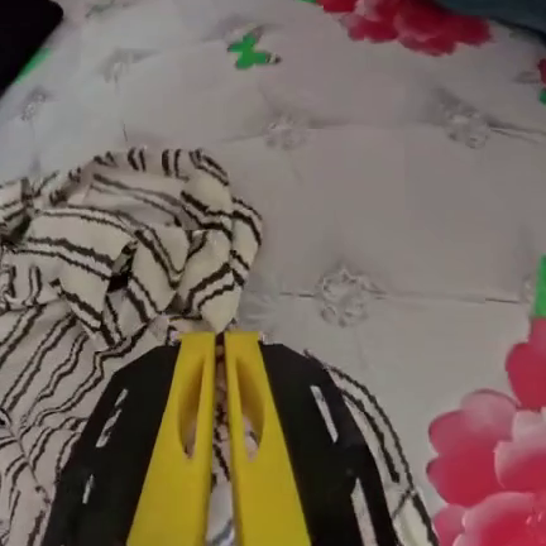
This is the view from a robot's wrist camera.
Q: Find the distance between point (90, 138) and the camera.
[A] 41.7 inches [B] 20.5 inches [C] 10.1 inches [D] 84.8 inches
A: C
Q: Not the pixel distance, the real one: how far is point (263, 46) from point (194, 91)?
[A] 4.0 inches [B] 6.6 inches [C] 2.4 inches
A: C
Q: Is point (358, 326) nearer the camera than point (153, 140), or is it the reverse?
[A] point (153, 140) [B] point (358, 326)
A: B
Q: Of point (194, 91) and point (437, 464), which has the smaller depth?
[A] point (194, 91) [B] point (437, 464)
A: B
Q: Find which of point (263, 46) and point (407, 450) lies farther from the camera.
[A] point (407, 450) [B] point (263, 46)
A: B
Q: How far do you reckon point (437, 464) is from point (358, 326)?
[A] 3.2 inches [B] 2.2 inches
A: A
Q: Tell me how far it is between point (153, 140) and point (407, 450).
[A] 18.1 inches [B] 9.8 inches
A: B
